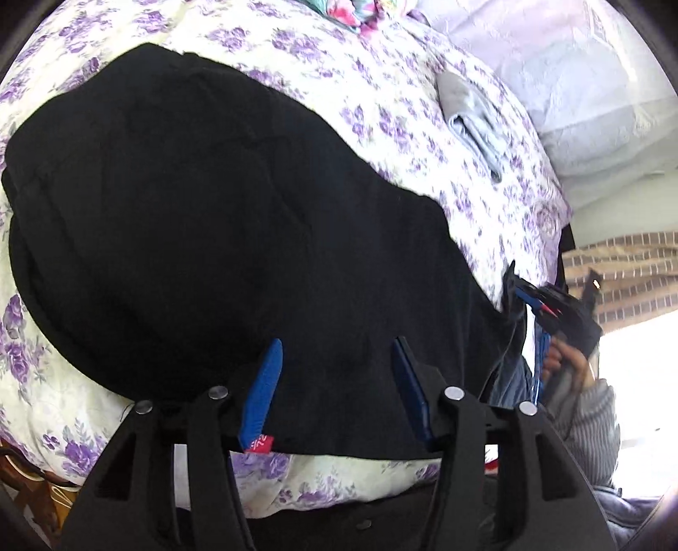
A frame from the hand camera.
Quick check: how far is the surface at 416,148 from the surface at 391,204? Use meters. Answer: 0.152 m.
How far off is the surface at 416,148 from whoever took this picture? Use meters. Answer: 0.299 m.
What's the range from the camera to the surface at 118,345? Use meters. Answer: 0.076 m.
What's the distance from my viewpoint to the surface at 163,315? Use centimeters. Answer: 9.2 cm.
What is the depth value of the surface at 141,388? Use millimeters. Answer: 84 mm.
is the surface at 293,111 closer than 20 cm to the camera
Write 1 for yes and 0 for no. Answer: 1
